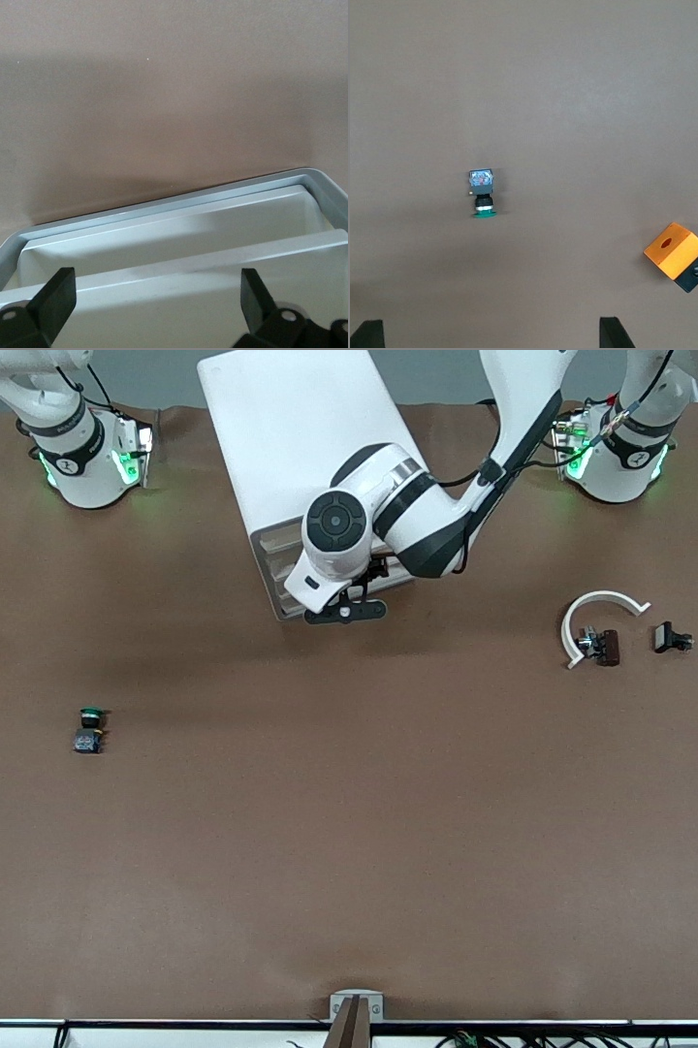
Figure out whether the green-capped switch at pixel (482, 193) lies left or right of the hand.
(A) left
(B) right
(A)
